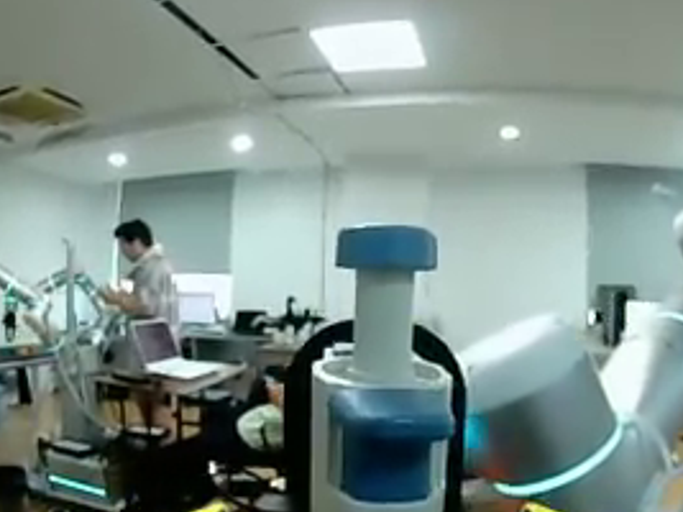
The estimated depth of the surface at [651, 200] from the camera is 4.86 m.
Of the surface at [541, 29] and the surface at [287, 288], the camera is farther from the surface at [287, 288].
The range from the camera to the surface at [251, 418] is 2.40 m.
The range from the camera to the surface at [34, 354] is 2.87 m.
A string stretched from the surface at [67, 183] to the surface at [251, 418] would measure 4.59 m.
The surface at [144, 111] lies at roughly 4.13 m from the camera.
